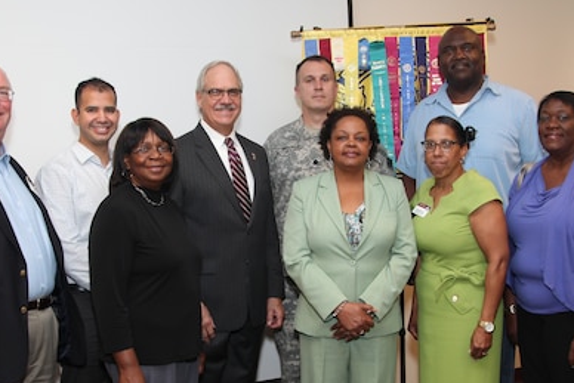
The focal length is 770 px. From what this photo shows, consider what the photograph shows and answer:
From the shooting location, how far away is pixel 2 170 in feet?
8.49

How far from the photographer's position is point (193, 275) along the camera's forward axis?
258cm

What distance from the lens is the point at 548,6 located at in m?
5.19

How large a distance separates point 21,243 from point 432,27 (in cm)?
252

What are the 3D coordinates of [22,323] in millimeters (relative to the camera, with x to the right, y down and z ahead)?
(-861, 429, 2466)

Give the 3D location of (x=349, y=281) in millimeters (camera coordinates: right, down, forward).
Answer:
(239, 345, 2914)

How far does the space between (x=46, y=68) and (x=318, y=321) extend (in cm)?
178

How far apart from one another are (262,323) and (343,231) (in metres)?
0.63

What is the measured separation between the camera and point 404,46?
4.10 metres

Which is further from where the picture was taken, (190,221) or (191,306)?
(190,221)

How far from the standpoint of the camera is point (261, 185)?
323 cm

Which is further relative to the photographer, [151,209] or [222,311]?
[222,311]

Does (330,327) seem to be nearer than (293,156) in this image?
Yes

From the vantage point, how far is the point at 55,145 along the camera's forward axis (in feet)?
12.0

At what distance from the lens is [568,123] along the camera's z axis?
9.45ft

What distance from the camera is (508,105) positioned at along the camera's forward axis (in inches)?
135

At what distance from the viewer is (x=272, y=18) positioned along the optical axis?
4.13m

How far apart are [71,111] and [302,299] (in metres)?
1.28

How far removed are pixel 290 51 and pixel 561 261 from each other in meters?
1.94

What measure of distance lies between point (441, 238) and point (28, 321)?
1.54m

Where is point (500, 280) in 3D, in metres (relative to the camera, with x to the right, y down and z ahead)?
(0.81, 0.34, 2.92)
